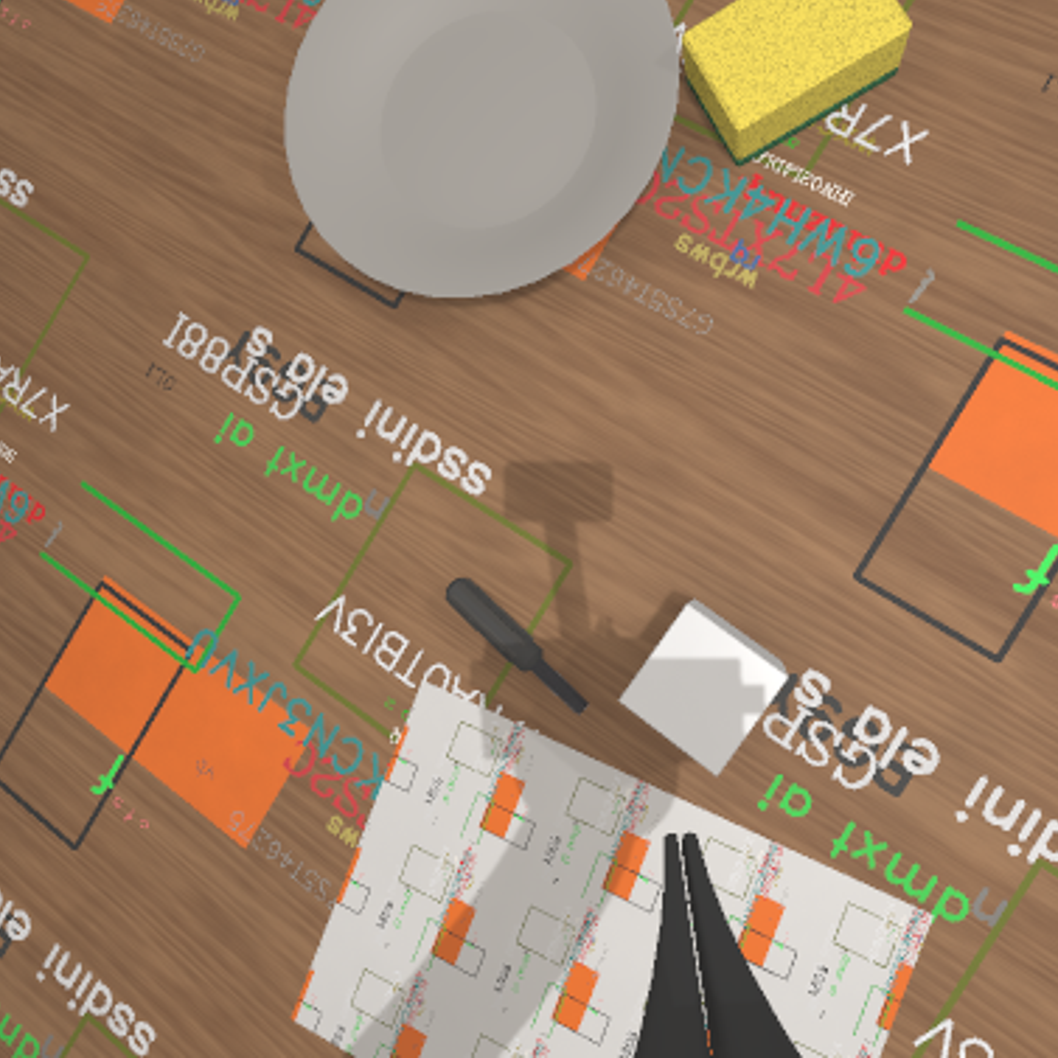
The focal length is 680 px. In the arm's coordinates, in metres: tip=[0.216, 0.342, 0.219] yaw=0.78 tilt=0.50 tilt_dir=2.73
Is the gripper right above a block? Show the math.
Block: at (705, 686)
Where the gripper would land: (717, 674)
Gap right in the picture ≈ -0.006 m
Gap up in the picture ≈ -0.006 m
Picture right, in the arm's axes = (cos(yaw), sin(yaw)) = (cos(0.78), sin(0.78)) = (0.711, 0.703)
Picture up, in the arm's axes = (-sin(yaw), cos(yaw)) = (-0.703, 0.711)
Move = gap right · picture right + gap up · picture up = -0.006 · (0.711, 0.703) + (-0.006) · (-0.703, 0.711) = (0.000, -0.008) m
New position = tip + move = (0.216, 0.342) + (0.000, -0.008) = (0.216, 0.334) m
Length of the move = √(0.000² + (-0.008)²) = 0.008 m
Lined up (within 0.02 m)? 0.008 < 0.02, so yes
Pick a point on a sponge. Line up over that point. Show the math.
Sponge: at (792, 57)
Where the gripper would land: (717, 674)
Gap right in the picture ≈ 0.051 m
Gap up in the picture ≈ 0.308 m
Picture right, in the arm's axes = (cos(yaw), sin(yaw)) = (cos(0.78), sin(0.78)) = (0.711, 0.703)
Picture up, in the arm's axes = (-sin(yaw), cos(yaw)) = (-0.703, 0.711)
Move = gap right · picture right + gap up · picture up = 0.051 · (0.711, 0.703) + 0.308 · (-0.703, 0.711) = (-0.180, 0.255) m
New position = tip + move = (0.216, 0.342) + (-0.180, 0.255) = (0.036, 0.597) m
Length of the move = √((-0.180)² + 0.255²) = 0.312 m
Lined up already (within 0.02 m)? 0.312 ≥ 0.02, so no
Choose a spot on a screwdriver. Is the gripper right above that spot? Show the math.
Screwdriver: at (509, 638)
Where the gripper would land: (717, 674)
Gap right in the picture ≈ -0.114 m
Gap up in the picture ≈ 0.014 m
Picture right, in the arm's axes = (cos(yaw), sin(yaw)) = (cos(0.78), sin(0.78)) = (0.711, 0.703)
Picture up, in the arm's axes = (-sin(yaw), cos(yaw)) = (-0.703, 0.711)
Move = gap right · picture right + gap up · picture up = -0.114 · (0.711, 0.703) + 0.014 · (-0.703, 0.711) = (-0.091, -0.070) m
New position = tip + move = (0.216, 0.342) + (-0.091, -0.070) = (0.125, 0.272) m
Length of the move = √((-0.091)² + (-0.070)²) = 0.115 m
Lined up (within 0.02 m)? 0.115 ≥ 0.02, so no
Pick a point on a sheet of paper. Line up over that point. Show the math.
Sheet of paper: at (562, 910)
Where the gripper would land: (717, 674)
Gap right in the picture ≈ -0.092 m
Gap up in the picture ≈ -0.136 m
Picture right, in the arm's axes = (cos(yaw), sin(yaw)) = (cos(0.78), sin(0.78)) = (0.711, 0.703)
Picture up, in the arm's axes = (-sin(yaw), cos(yaw)) = (-0.703, 0.711)
Move = gap right · picture right + gap up · picture up = -0.092 · (0.711, 0.703) + (-0.136) · (-0.703, 0.711) = (0.030, -0.161) m
New position = tip + move = (0.216, 0.342) + (0.030, -0.161) = (0.246, 0.181) m
Length of the move = √(0.030² + (-0.161)²) = 0.164 m
Lined up already (within 0.02 m)? 0.164 ≥ 0.02, so no
